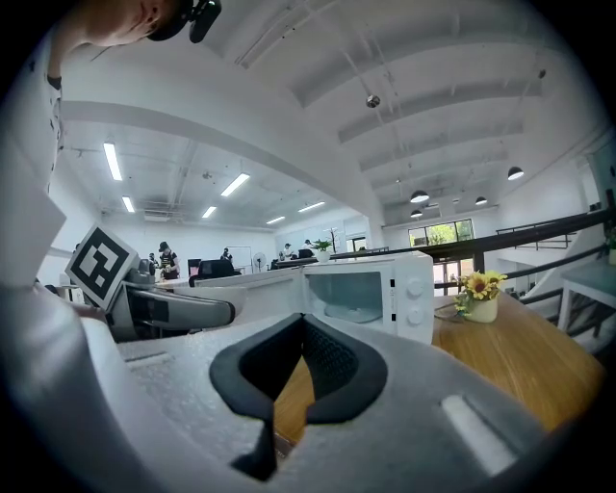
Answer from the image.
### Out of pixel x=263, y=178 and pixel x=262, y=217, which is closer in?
pixel x=263, y=178

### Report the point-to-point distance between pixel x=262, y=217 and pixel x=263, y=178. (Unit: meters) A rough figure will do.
~1.9 meters

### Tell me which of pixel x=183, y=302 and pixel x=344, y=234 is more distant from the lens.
pixel x=344, y=234

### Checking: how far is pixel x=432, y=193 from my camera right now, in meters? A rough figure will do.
~4.1 meters

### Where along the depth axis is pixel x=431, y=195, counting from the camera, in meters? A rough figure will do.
~4.1 meters

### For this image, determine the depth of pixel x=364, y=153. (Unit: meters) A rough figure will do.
~3.3 meters

